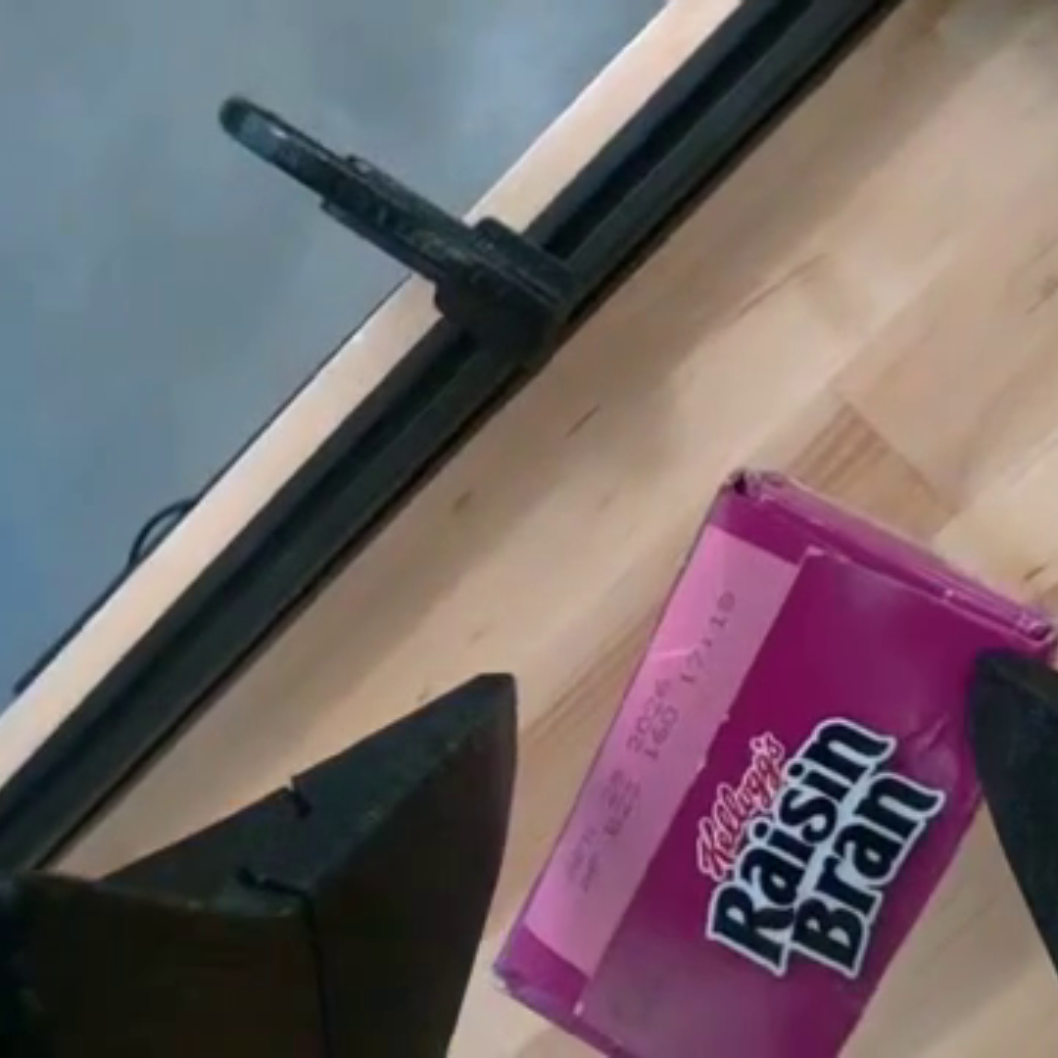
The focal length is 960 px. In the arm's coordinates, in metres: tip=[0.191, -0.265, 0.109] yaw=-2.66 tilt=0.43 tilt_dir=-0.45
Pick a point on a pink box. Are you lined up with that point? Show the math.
Pink box: at (780, 771)
Going straight down, the gripper lands at: (769, 678)
Offset right in the picture ≈ 0.001 m
Offset up in the picture ≈ -0.011 m
Picture right, in the arm's axes = (cos(yaw), sin(yaw)) = (cos(-2.66), sin(-2.66)) = (-0.886, -0.463)
Picture up, in the arm's axes = (-sin(yaw), cos(yaw)) = (0.463, -0.886)
Move = offset right × picture right + offset up × picture up = 0.001 × (-0.886, -0.463) + (-0.011) × (0.463, -0.886) = (-0.006, 0.009) m
Goal = tip + move = (0.191, -0.265) + (-0.006, 0.009) = (0.185, -0.256) m
Distance to move = √((-0.006)² + 0.009²) = 0.011 m
Lined up (within 0.02 m)? 0.011 < 0.02, so yes
